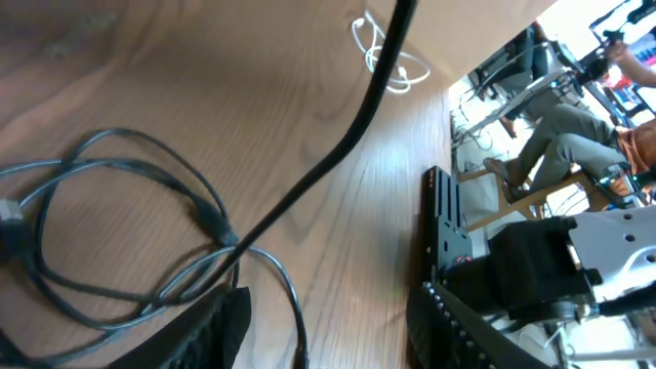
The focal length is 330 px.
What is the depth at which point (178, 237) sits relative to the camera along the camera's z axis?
0.872ft

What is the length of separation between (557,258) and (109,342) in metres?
0.353

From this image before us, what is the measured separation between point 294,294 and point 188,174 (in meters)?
0.143

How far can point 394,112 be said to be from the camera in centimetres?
55.8

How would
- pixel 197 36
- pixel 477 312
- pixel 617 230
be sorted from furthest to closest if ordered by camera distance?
pixel 197 36 > pixel 477 312 > pixel 617 230

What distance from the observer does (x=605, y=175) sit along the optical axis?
1.482m

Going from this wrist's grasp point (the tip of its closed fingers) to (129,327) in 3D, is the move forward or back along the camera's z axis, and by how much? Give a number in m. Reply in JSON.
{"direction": "forward", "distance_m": 0.126}

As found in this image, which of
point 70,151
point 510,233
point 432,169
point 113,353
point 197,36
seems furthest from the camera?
point 432,169

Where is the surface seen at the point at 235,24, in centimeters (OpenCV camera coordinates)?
(-12.1, -20.4, 42.1)

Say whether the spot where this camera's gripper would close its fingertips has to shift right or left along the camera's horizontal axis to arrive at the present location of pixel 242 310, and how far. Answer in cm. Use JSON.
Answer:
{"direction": "left", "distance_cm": 2.6}

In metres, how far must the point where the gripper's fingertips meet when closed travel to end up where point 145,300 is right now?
0.195

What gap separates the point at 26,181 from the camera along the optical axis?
8.78 inches

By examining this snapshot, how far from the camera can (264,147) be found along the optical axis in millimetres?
360

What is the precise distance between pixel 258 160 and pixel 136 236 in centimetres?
13.7

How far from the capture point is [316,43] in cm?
51.2

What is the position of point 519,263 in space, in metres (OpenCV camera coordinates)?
(0.174, 0.073, 0.306)

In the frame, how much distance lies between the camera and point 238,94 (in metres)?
0.371

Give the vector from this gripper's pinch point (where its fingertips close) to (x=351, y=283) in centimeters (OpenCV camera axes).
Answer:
(2.2, 6.9, 25.2)

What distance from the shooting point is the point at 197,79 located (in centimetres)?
34.7

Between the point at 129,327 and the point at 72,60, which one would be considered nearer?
the point at 129,327

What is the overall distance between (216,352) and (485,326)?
0.064 meters

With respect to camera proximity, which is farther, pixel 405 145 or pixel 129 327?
pixel 405 145

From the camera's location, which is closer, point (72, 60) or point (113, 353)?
point (113, 353)

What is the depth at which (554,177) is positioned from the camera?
1.762 metres

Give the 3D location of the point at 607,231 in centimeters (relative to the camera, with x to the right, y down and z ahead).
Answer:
(23.2, 3.9, 27.7)

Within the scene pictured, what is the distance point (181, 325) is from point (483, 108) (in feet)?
11.804

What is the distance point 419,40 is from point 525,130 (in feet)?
10.381
